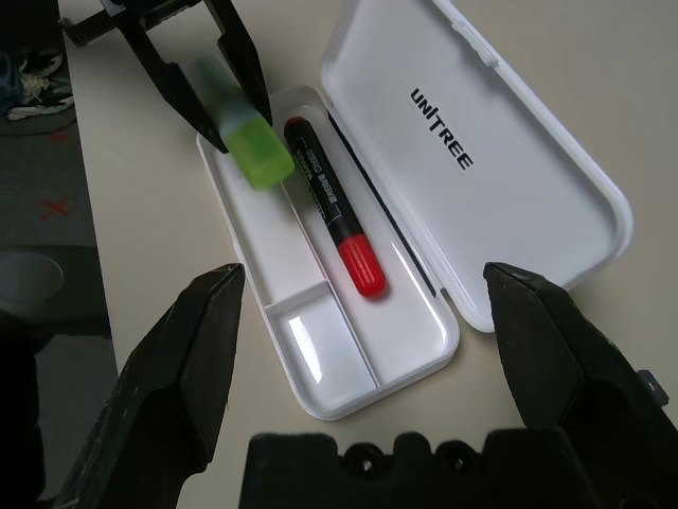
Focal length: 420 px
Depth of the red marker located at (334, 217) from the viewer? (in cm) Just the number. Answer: 23.0
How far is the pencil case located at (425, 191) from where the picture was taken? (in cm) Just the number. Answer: 21.9
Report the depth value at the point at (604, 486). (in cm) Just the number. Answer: 7.2
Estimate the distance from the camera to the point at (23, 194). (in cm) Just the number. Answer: 119.7
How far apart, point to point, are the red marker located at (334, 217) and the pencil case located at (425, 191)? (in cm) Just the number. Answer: 5.0
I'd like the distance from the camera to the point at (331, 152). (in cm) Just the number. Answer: 25.9
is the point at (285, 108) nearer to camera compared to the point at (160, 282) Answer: No
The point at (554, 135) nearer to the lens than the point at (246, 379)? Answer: Yes
